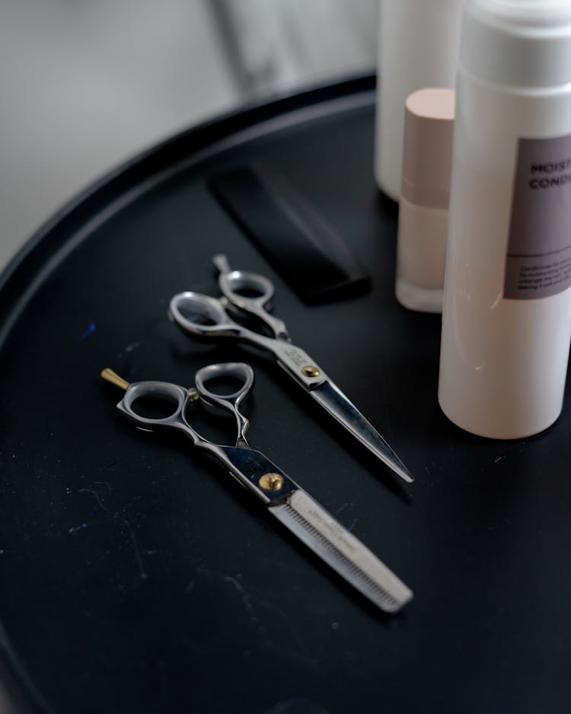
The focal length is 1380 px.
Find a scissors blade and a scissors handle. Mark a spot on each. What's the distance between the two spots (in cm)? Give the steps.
Scissors blade: at (341, 551), depth ≈ 49.2 cm
Scissors handle: at (211, 320), depth ≈ 60.6 cm
Difference across the image ≈ 10.0 cm
Depth difference = 60.6 - 49.2 = 11.4 cm
Total distance = √(difference across the image² + depth difference²) = √(10.0² + 11.4²) = 15.2 cm
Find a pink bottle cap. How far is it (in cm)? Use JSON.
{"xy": [428, 148], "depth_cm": 56.5}
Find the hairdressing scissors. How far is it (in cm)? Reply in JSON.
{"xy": [266, 479], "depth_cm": 51.8}
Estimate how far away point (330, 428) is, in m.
0.55
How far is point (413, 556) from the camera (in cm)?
50.2
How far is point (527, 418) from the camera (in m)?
0.54
